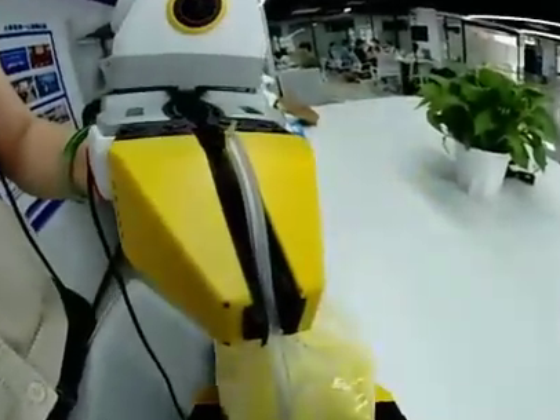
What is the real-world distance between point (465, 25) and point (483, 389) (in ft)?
20.321

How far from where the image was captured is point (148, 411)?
25.8 centimetres

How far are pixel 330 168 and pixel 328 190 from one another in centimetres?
14.2

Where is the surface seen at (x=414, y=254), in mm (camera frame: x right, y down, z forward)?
(252, 78, 501)

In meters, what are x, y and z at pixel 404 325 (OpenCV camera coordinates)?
(0.184, 0.168, 0.376)

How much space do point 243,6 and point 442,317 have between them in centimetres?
45.0

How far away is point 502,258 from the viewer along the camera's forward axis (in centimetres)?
43.5

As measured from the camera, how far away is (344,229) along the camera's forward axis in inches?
23.87

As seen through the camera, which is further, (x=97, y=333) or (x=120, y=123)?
(x=97, y=333)

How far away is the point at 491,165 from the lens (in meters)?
0.557

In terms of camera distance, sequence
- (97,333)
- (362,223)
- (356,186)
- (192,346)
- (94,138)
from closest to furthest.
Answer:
(94,138)
(97,333)
(192,346)
(362,223)
(356,186)

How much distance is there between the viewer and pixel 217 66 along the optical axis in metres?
0.130

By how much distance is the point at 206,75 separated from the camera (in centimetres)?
13.1

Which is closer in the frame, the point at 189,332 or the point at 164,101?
the point at 164,101

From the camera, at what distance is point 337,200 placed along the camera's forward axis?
712 millimetres

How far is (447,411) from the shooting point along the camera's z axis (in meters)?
0.249

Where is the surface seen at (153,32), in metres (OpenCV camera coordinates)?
(-0.059, -0.086, 0.109)

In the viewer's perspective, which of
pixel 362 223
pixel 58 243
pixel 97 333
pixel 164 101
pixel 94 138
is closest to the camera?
pixel 94 138

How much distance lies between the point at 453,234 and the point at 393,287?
0.201 meters

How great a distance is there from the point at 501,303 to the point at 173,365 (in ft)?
1.684

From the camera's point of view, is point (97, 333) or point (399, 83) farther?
point (399, 83)

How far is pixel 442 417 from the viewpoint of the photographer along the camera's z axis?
0.243m

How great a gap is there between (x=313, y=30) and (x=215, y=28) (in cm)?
612.4
